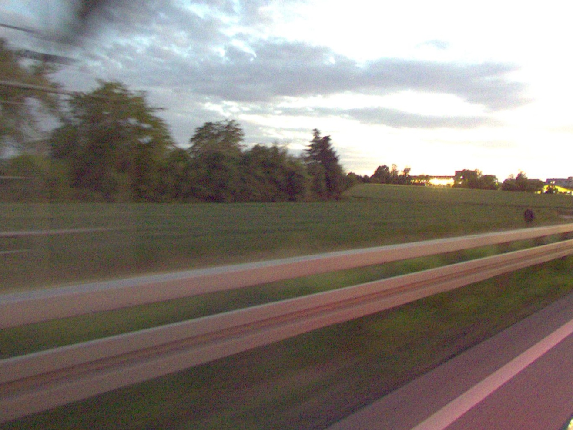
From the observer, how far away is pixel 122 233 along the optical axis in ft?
45.5

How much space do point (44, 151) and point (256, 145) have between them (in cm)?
2266

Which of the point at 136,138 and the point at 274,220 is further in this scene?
the point at 136,138

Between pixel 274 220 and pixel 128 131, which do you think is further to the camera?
pixel 128 131

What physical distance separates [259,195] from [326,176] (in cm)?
1394

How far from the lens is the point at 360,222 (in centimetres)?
2248

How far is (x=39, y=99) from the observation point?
3982 centimetres

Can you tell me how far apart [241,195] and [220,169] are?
135 inches

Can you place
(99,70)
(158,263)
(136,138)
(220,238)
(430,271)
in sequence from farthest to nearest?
1. (136,138)
2. (220,238)
3. (158,263)
4. (430,271)
5. (99,70)

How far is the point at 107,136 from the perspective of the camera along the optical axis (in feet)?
124

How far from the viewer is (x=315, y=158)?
6048 centimetres

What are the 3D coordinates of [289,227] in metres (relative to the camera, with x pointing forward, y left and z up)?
(18.70, -0.10, -0.52)

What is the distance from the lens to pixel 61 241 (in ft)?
39.3

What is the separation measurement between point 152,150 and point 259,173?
1260 cm

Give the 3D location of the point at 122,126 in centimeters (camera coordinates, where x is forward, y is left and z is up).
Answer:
(3714, 1465, 756)

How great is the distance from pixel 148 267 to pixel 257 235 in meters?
4.85

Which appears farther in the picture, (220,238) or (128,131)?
(128,131)

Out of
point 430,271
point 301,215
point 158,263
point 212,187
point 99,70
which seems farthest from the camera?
point 212,187

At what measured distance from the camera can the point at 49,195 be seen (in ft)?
102

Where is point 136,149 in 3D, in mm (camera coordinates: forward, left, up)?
(36777, 13192, 5487)

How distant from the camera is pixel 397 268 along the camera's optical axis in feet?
30.3

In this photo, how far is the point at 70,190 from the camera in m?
32.7

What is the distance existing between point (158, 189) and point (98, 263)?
28.2 meters
